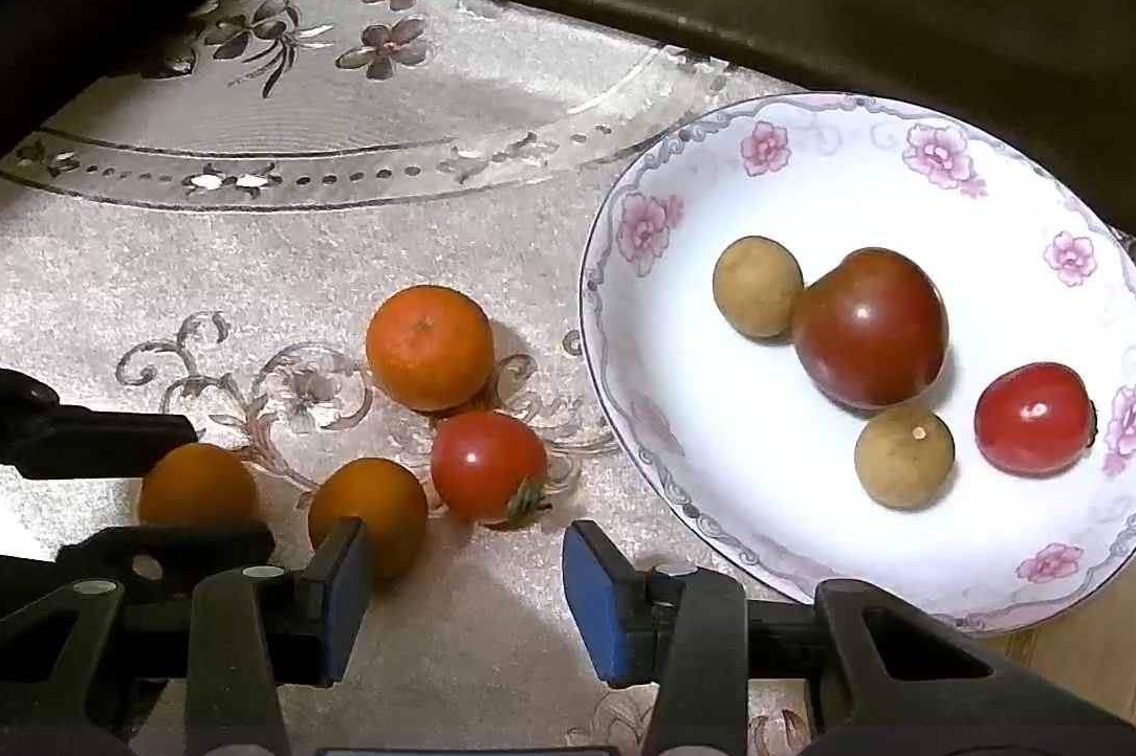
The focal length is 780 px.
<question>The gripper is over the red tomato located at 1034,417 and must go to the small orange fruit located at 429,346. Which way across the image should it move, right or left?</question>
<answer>left</answer>
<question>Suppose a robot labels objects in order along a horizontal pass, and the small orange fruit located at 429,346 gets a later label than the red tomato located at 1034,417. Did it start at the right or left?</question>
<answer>right</answer>
